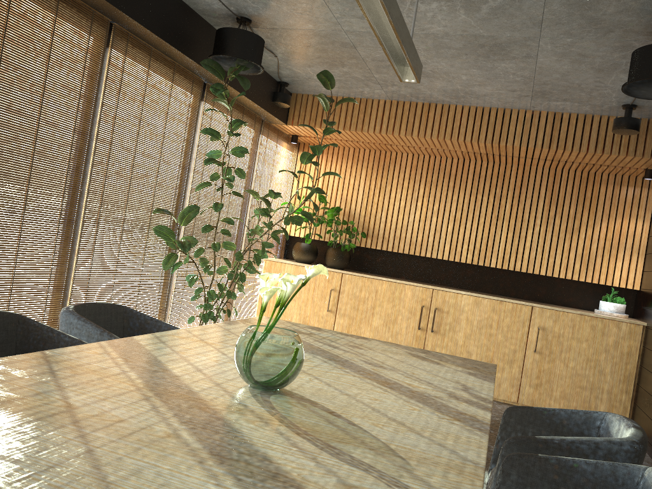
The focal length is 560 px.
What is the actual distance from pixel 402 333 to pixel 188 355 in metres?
5.00

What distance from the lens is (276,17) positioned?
16.5 ft

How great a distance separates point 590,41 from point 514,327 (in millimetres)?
3638

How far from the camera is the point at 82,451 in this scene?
57.4 inches

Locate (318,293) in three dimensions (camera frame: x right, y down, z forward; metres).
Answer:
(-0.11, 0.67, 7.77)

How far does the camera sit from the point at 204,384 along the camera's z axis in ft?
7.42

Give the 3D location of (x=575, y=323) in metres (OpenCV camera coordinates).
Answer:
(2.99, 0.95, 6.76)

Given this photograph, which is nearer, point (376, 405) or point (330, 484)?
point (330, 484)

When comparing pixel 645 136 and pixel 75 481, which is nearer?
pixel 75 481

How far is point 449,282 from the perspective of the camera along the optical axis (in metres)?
8.03

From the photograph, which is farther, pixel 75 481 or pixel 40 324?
pixel 40 324

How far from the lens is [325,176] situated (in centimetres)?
847

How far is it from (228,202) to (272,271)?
1531 millimetres

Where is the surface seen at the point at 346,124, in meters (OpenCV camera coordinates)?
(0.26, -1.53, 7.22)

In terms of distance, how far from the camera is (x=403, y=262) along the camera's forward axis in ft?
27.0

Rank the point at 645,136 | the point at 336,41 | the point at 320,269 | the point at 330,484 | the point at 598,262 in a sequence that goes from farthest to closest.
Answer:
the point at 598,262
the point at 645,136
the point at 336,41
the point at 320,269
the point at 330,484

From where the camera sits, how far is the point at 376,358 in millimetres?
3448

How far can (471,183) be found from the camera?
781cm

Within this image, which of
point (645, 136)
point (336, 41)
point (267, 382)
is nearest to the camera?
point (267, 382)

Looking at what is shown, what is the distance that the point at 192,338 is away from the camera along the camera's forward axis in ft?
10.3

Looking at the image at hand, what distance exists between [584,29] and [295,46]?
8.82 ft

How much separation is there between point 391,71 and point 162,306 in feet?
11.3

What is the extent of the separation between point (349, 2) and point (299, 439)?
3.69m
